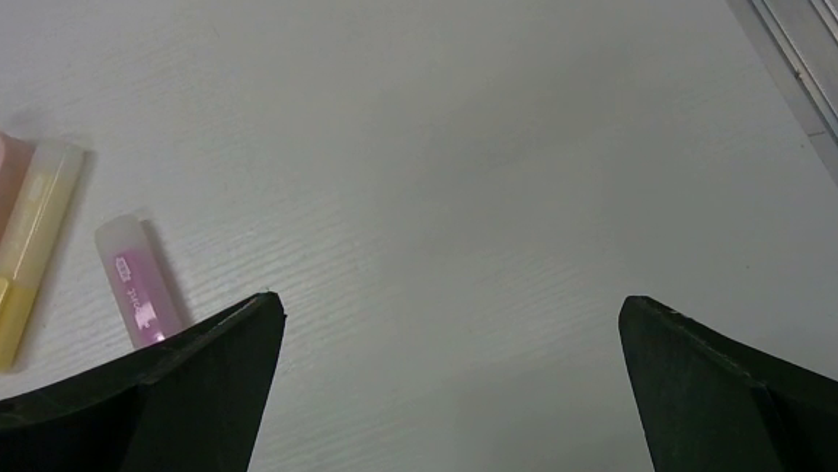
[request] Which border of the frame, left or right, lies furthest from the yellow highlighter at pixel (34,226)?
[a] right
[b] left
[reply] [a]
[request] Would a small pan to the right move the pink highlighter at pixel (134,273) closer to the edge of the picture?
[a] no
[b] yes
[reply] [b]
